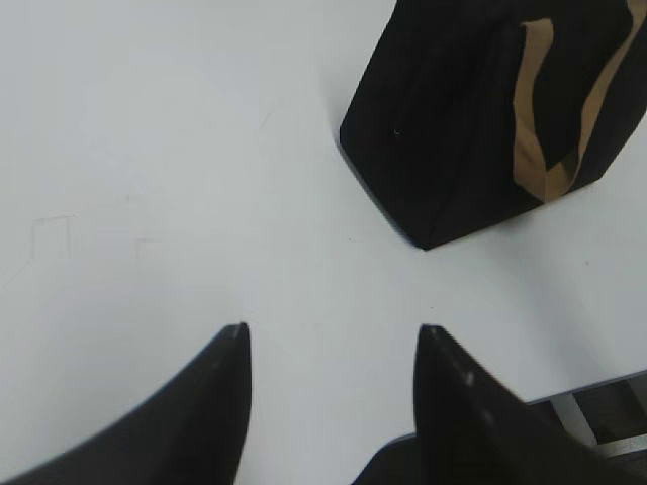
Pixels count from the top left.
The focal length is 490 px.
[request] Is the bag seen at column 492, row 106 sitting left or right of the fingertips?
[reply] Right
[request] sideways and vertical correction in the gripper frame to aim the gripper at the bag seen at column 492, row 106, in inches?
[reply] Right 4.1 in; up 1.3 in
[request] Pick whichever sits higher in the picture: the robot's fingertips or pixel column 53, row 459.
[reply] The robot's fingertips
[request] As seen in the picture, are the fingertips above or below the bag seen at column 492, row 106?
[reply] Below
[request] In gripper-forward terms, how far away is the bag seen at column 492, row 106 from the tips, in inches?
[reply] ~9.1 in
